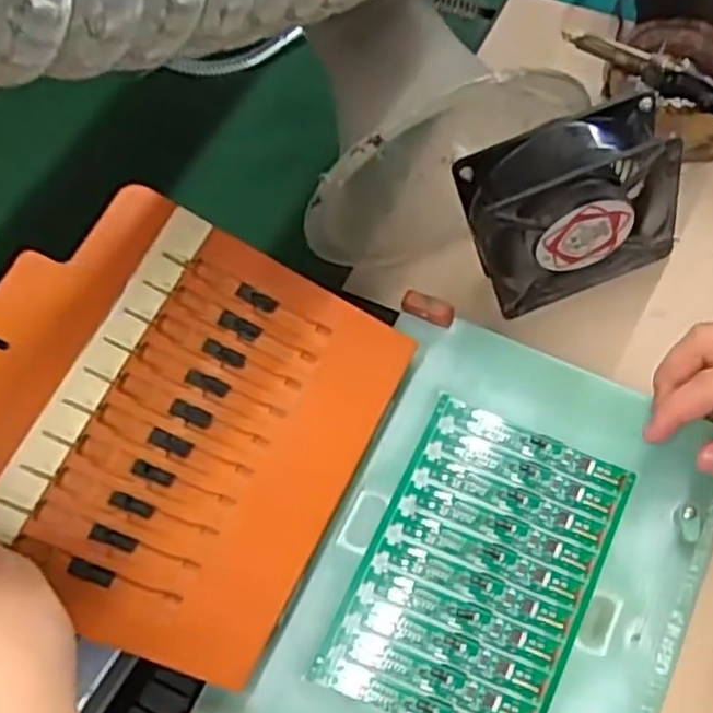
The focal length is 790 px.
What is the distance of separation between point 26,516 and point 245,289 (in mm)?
144

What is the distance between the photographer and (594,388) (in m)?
0.442

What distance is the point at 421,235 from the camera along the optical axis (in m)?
0.531

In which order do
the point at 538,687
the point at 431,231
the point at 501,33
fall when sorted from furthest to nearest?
1. the point at 501,33
2. the point at 431,231
3. the point at 538,687

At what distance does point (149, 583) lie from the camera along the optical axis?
404 mm

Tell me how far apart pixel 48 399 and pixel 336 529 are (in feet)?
0.498

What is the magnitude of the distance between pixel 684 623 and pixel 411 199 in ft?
1.009

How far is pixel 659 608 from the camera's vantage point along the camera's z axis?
397 mm

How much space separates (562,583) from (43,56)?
32.8 cm

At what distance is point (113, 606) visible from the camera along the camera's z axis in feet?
1.308

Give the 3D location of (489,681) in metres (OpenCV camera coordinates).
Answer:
(0.071, 0.169, 0.400)

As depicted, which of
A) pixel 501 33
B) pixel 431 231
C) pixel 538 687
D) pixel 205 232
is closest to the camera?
pixel 538 687

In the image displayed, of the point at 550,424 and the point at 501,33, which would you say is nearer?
the point at 550,424

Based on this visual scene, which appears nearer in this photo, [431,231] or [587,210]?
[587,210]

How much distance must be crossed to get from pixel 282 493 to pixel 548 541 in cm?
14.3

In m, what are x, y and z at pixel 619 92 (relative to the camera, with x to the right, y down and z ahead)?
(0.185, -0.184, 0.525)

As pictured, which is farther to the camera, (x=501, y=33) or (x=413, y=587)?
(x=501, y=33)

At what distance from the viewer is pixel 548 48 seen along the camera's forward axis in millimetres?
610

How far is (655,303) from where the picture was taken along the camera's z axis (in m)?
0.470

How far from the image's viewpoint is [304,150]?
59.9 centimetres

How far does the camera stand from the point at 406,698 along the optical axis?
40.4cm

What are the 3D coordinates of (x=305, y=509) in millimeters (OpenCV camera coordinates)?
(-21, 79, 423)

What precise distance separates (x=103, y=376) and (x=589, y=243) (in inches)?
10.48
